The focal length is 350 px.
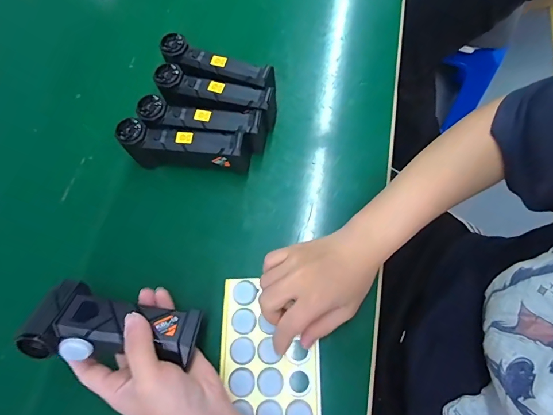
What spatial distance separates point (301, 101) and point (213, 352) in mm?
348

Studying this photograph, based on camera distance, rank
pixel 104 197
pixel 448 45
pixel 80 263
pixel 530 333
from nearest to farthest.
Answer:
pixel 530 333
pixel 80 263
pixel 104 197
pixel 448 45

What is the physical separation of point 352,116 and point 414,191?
158 mm

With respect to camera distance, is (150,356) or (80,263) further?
(80,263)

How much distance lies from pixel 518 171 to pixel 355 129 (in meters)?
0.205

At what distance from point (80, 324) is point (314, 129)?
35.4 cm

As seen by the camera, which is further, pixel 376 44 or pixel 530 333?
pixel 376 44

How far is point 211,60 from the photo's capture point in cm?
45.9

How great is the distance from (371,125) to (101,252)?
40.9cm

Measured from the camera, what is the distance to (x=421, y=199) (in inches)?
14.91

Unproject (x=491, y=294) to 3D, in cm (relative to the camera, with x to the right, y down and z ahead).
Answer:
(23.8, 9.5, 38.2)

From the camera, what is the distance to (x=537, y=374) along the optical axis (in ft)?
0.917

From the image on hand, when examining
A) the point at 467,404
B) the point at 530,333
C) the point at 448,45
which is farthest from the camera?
the point at 448,45

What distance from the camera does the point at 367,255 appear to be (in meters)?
0.378

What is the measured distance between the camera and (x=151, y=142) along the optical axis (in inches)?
16.68

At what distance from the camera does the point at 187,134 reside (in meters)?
0.424

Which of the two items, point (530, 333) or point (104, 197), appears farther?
point (104, 197)

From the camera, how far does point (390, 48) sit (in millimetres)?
513

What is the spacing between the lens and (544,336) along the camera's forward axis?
0.970ft

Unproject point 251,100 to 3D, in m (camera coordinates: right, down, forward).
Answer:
(-0.030, -0.133, 0.436)

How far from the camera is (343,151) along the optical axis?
0.468m

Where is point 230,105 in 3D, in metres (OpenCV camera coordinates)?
(-0.057, -0.128, 0.441)

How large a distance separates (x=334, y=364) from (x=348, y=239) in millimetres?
138
